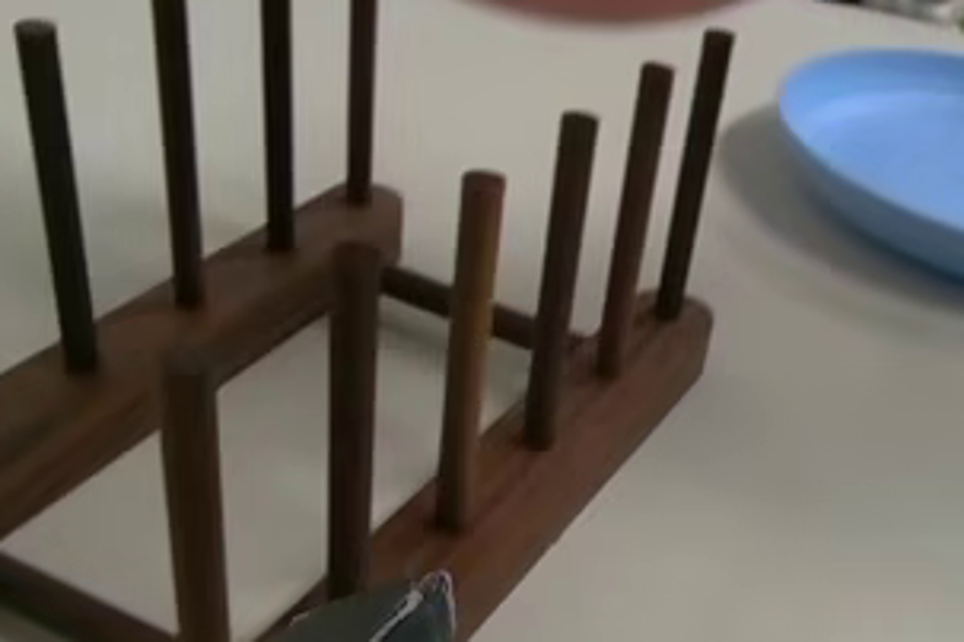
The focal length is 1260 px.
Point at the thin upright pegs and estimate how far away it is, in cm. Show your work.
Position in the image: (62, 198)
Edge pixels: (34, 19), (84, 374)
Size in pixels = sqrt((84 - 34)^2 + (374 - 19)^2) = 359 px
Physical size ≈ 7.8 cm
Depth = focal length * physical size / size in pixels = 1260 * 7.8 / 359 = 27.4 cm
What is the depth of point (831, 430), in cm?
34.4
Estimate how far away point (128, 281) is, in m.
0.346
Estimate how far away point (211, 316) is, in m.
0.315
